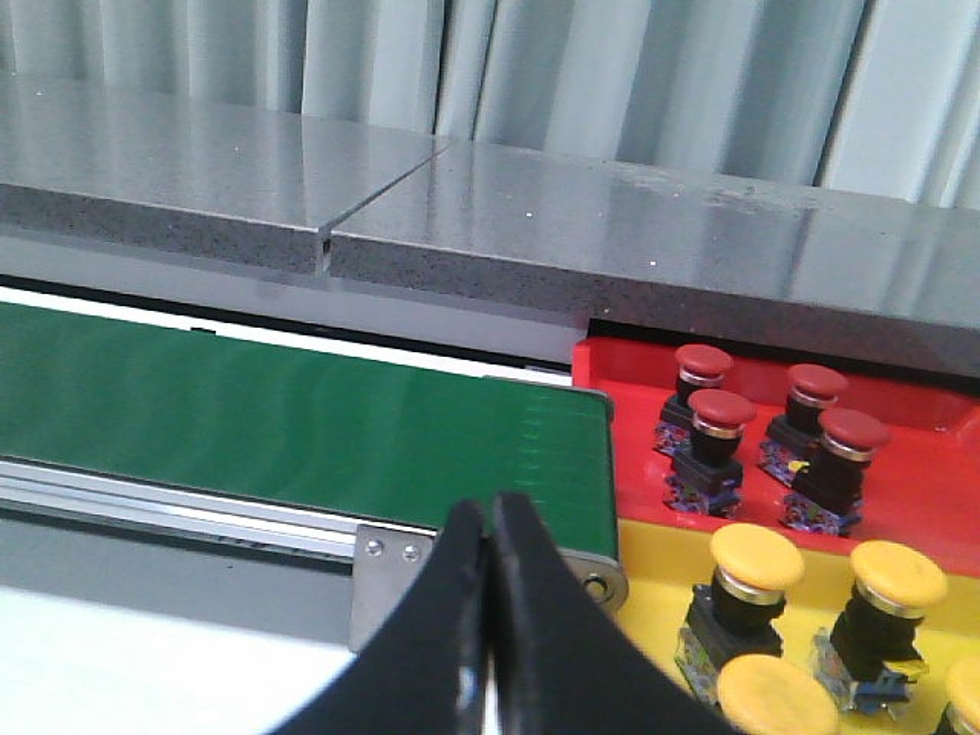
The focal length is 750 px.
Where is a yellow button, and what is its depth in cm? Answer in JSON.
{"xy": [767, 697], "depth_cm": 24.5}
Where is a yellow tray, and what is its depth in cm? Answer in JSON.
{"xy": [665, 559], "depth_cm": 40.0}
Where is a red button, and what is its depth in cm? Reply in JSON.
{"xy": [852, 427], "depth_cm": 42.0}
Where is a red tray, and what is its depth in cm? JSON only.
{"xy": [924, 478], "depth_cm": 53.4}
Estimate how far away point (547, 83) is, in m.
1.22
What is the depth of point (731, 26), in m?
1.14
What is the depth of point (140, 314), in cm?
65.7
